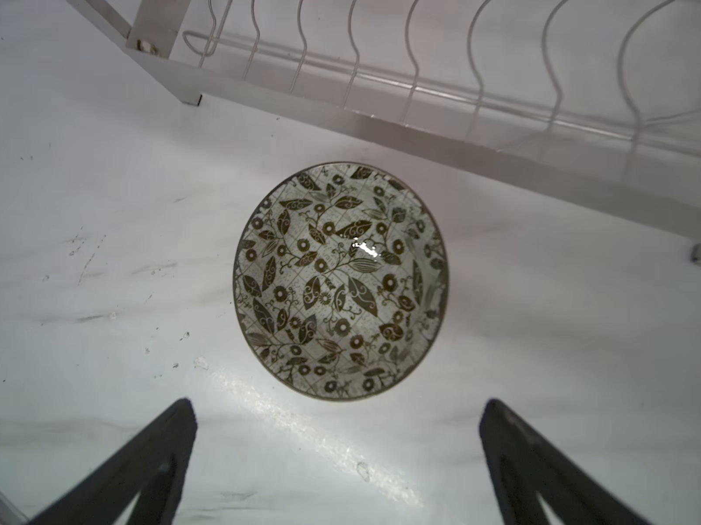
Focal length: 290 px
The scene depth at the spot at pixel (520, 273) is 19.5 cm.
Between the spot at pixel (252, 53) and the black-patterned bowl seen at (339, 282), the one more in the foreground is the black-patterned bowl seen at (339, 282).
In camera coordinates, the spot at pixel (384, 241) has a depth of 19.6 cm.
